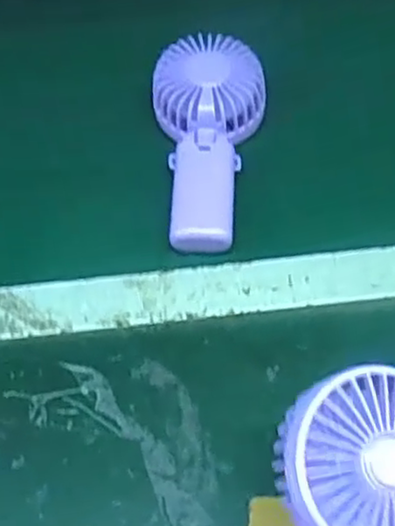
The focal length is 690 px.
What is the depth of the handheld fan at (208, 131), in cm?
51.4
